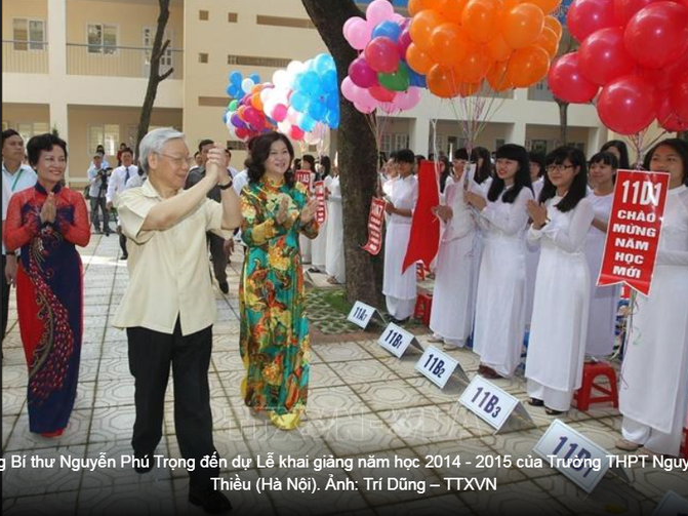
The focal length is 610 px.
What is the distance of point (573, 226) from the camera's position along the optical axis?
3.77 m

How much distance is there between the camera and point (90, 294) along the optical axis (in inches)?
286

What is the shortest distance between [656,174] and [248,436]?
2620 mm

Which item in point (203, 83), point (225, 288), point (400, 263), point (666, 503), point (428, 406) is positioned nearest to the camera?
point (666, 503)

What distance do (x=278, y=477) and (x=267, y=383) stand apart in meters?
0.76

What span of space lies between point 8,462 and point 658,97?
395 cm

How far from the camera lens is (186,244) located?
111 inches

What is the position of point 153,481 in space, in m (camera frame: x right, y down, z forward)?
(-0.95, 1.11, 3.04)

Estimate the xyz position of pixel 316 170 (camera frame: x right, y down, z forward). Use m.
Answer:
(-0.44, -1.38, 9.66)

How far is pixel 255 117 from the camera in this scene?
10348 millimetres

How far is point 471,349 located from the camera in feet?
17.9

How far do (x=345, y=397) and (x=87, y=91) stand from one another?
16861mm

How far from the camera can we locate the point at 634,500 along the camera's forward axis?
9.62 ft

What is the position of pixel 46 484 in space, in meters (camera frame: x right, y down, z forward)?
(-1.46, 1.11, 3.00)

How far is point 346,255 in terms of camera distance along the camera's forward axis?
6.58m

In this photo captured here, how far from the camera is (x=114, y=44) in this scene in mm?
19259

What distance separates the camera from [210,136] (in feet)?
61.7

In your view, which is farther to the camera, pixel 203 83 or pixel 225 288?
pixel 203 83

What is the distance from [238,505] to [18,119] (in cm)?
2056

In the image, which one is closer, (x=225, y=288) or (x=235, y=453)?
(x=235, y=453)

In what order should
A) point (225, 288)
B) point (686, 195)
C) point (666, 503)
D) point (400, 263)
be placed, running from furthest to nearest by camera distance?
point (225, 288) > point (400, 263) > point (686, 195) > point (666, 503)

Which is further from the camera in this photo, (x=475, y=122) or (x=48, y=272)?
(x=475, y=122)

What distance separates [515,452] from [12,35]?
2028 centimetres
